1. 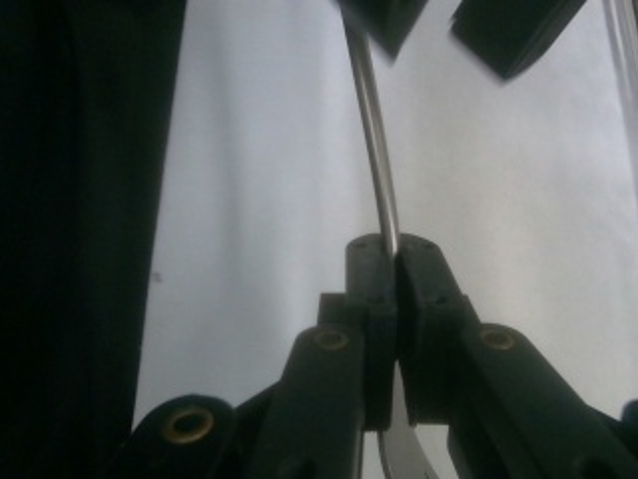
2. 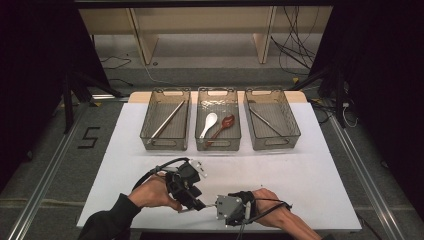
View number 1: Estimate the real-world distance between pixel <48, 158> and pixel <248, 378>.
about 10 centimeters
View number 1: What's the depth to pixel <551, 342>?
about 19 centimeters
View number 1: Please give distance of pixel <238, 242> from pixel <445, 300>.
about 9 centimeters
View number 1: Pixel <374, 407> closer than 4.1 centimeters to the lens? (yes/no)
no
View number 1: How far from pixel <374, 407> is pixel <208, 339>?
about 8 centimeters
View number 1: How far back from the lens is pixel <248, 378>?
about 14 centimeters
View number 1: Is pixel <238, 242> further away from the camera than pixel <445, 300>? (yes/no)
yes
